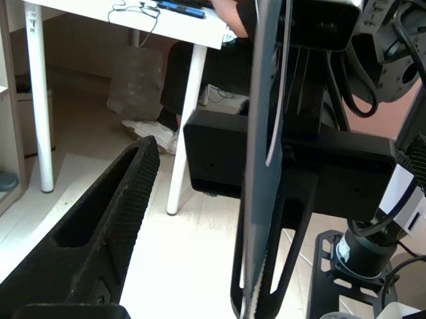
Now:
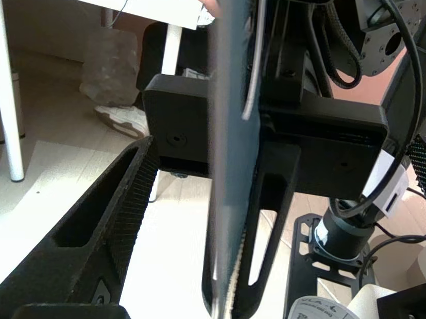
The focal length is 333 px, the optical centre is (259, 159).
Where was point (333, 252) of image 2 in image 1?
[354, 269]
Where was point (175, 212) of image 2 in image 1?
[196, 224]
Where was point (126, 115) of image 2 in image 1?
[150, 130]
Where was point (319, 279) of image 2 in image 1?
[340, 297]
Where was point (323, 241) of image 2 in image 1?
[344, 258]
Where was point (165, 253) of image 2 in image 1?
[185, 266]
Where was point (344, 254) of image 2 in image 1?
[366, 272]
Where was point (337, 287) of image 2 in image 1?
[358, 305]
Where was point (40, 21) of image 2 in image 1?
[72, 40]
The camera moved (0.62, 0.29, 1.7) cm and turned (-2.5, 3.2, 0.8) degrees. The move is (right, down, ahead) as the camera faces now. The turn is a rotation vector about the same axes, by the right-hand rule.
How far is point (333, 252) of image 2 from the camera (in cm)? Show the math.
In image 1: (354, 269)
Lens distortion: small
Corrected for the turn = (354, 269) rotated by (2.5, -3.2, -0.8) degrees = (334, 251)
Shift in x = 334 - 333 = 1 px, too small to triangulate
Depth ≈ 56.6 cm
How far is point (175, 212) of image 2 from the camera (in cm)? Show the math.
In image 1: (196, 224)
Lens distortion: small
Corrected for the turn = (196, 224) rotated by (2.5, -3.2, -0.8) degrees = (178, 211)
Shift in x = 178 - 175 = 3 px, too small to triangulate
Depth ≈ 129.1 cm
